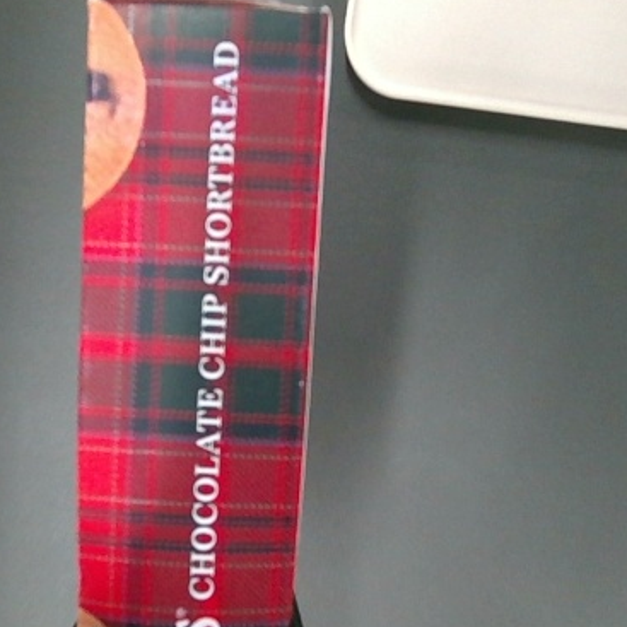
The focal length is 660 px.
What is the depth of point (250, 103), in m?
0.109
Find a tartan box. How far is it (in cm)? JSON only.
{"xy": [205, 82], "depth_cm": 10.8}
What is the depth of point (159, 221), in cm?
11.1
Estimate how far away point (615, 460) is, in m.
0.387
